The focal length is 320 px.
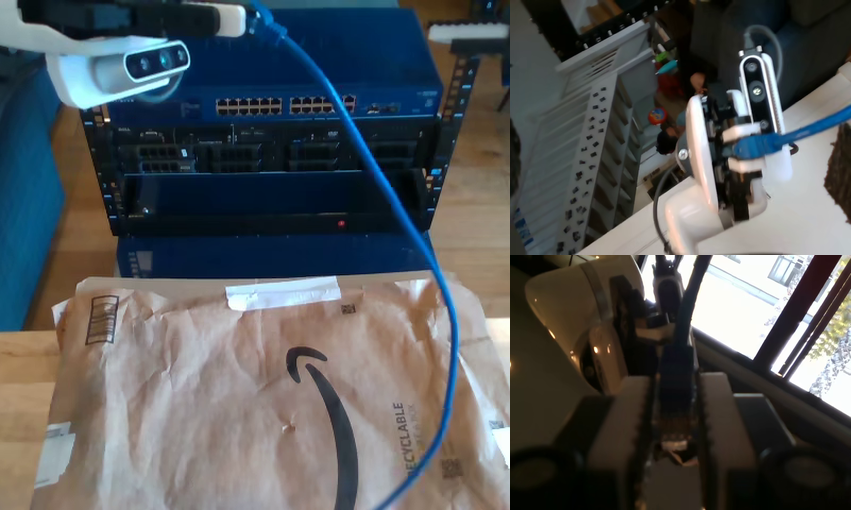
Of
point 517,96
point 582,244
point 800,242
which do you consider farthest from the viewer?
point 517,96

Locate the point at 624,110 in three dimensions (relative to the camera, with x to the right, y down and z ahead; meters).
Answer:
(-0.730, -0.199, 3.977)

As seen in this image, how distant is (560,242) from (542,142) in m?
1.196

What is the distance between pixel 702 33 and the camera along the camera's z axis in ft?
6.162

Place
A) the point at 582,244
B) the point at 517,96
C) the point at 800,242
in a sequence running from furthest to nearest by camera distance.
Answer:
the point at 517,96, the point at 582,244, the point at 800,242

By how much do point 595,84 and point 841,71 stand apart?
105.81 inches

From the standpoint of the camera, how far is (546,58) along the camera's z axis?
11.851ft

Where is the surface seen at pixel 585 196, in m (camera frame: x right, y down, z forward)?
(-0.884, 0.630, 2.930)

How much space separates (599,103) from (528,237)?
1.487 m

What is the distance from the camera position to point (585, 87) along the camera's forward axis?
3.699 metres

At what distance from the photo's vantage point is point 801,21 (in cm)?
125.8

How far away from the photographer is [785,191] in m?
1.469

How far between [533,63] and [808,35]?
3183 millimetres

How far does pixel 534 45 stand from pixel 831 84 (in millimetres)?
3093

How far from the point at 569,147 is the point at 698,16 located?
2.170 meters

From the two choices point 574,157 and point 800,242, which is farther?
point 574,157

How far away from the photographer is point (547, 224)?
291.1 cm

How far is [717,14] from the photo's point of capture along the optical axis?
1.682 m

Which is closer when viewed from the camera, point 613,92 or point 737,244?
point 737,244

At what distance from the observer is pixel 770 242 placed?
4.479 feet

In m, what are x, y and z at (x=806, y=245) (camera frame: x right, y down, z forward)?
(0.496, 0.487, 1.330)

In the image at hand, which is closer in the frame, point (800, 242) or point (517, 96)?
point (800, 242)

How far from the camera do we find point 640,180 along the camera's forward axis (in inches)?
156.08
